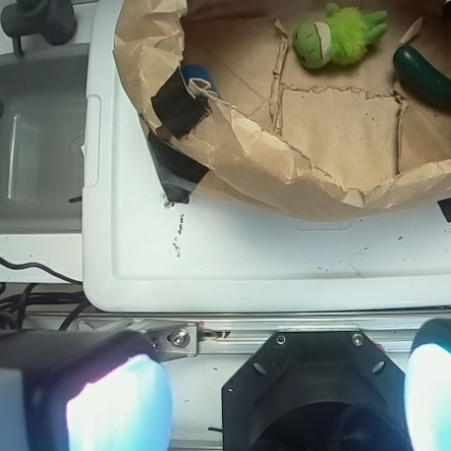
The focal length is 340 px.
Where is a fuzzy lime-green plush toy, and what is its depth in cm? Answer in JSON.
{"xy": [341, 39], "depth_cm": 26.0}
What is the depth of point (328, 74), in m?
0.289
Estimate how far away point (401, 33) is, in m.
0.284
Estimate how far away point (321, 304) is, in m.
0.274
